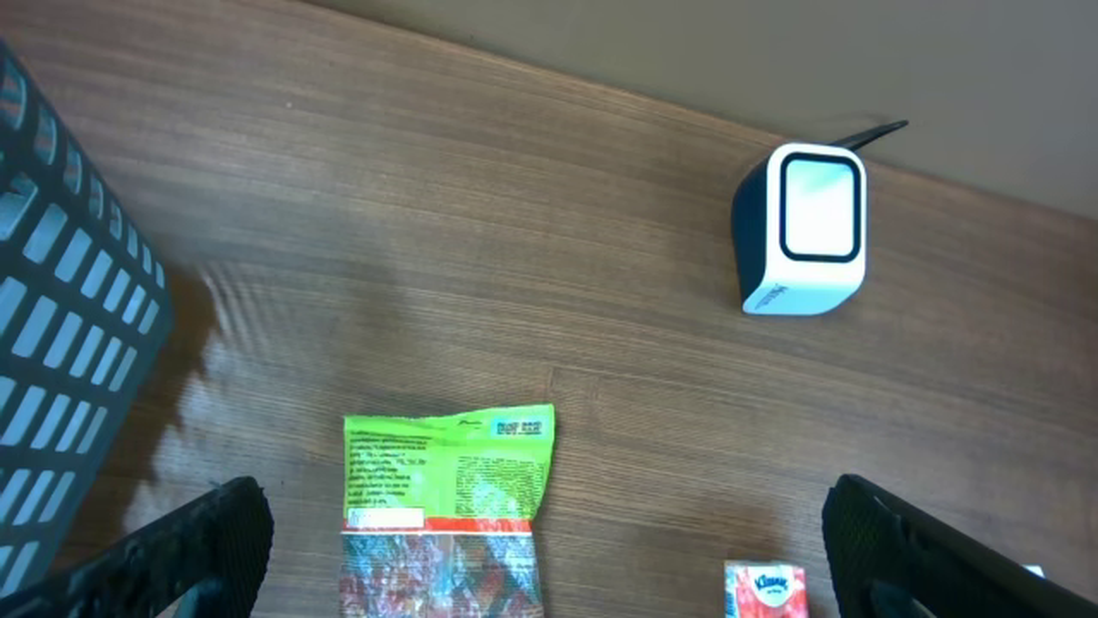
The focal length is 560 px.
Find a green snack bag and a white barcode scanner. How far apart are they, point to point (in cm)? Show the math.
Green snack bag: pixel (448, 472), depth: about 36.2 cm
White barcode scanner: pixel (798, 203), depth: about 42.8 cm
Gap across the image: about 31.9 cm
Depth gap = 42.8 - 36.2 = 6.6 cm
Straight-line distance = sqrt(gap across the image^2 + depth gap^2) = sqrt(31.9^2 + 6.6^2) = 32.6 cm
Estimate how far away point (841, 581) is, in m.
0.089
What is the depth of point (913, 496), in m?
0.447
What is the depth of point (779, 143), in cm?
54.9
